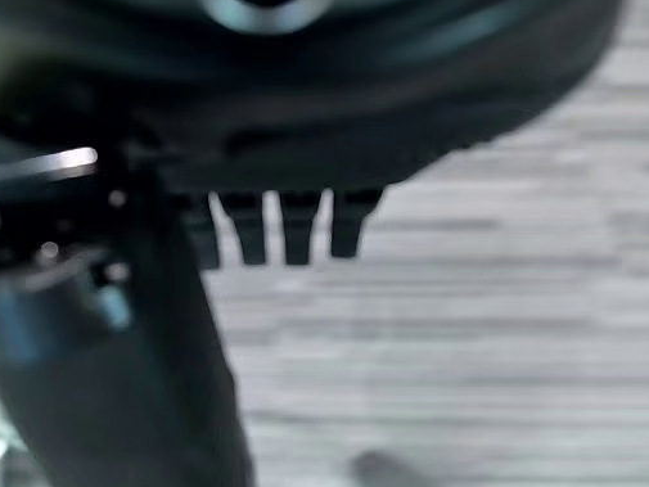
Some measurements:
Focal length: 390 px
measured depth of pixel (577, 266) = 685 millimeters
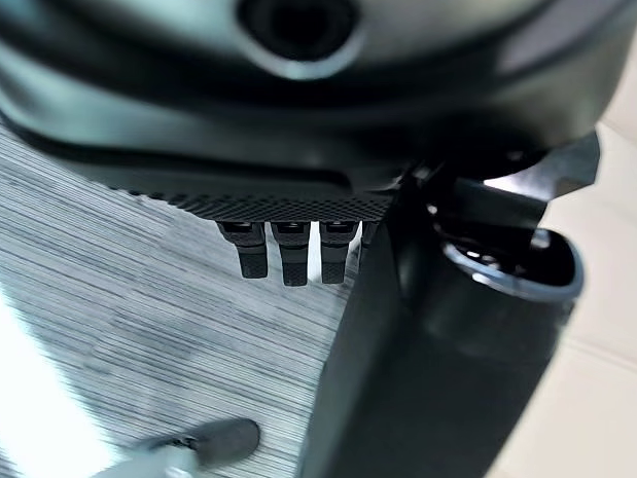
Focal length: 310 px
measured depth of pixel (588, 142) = 64 millimeters
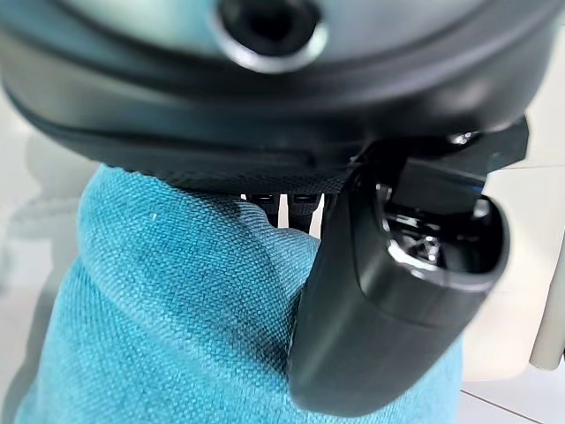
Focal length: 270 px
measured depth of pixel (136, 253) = 79 millimeters
